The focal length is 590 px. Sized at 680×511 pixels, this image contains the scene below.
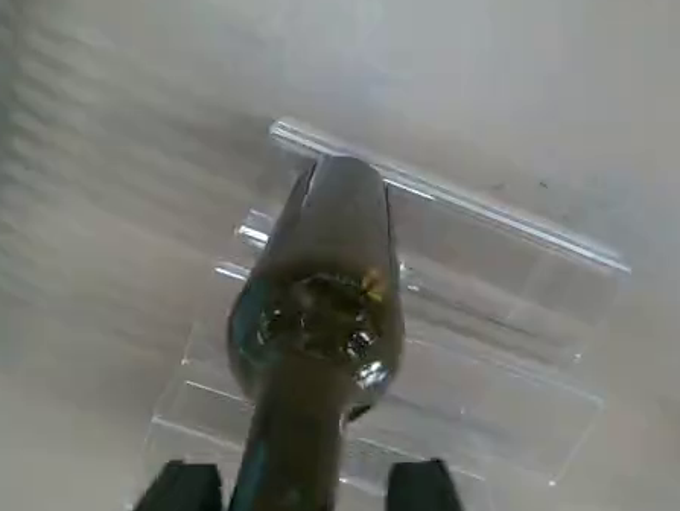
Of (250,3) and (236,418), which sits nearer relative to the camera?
(250,3)

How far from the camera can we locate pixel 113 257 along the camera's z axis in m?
0.474

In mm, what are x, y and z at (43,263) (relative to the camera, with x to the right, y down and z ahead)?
(-240, 7, 477)

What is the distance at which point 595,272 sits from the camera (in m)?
0.469

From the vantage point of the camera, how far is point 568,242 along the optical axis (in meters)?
0.462

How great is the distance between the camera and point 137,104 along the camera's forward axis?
43.7cm

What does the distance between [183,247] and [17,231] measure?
0.435ft

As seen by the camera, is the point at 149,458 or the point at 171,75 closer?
the point at 171,75

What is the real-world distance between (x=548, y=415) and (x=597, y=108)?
0.856 feet

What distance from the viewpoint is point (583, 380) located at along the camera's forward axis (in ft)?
1.639

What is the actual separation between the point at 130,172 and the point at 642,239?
0.400 metres

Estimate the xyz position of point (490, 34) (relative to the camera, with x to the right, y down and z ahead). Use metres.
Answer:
(0.105, -0.153, 0.418)

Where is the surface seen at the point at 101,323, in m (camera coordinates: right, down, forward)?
(-0.201, 0.057, 0.492)

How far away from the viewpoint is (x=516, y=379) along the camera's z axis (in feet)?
1.641

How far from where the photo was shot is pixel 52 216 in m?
0.464

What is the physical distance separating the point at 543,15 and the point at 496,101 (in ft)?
0.205

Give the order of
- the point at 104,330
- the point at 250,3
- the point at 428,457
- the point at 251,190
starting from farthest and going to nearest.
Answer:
the point at 428,457
the point at 104,330
the point at 251,190
the point at 250,3

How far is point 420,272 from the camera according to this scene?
0.472m

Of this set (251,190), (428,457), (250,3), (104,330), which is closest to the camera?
(250,3)

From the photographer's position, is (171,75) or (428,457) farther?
(428,457)

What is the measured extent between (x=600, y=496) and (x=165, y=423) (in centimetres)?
41.2

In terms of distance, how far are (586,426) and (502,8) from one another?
0.355 metres

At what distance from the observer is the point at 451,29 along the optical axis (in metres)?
0.418
